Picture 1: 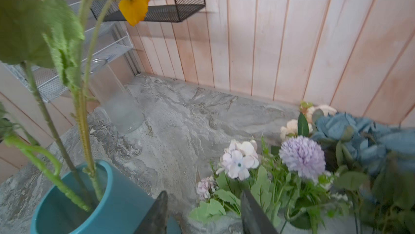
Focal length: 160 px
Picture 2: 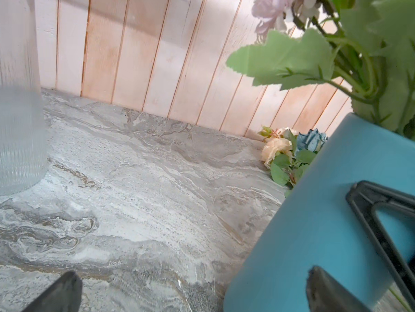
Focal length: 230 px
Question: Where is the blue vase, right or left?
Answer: Right

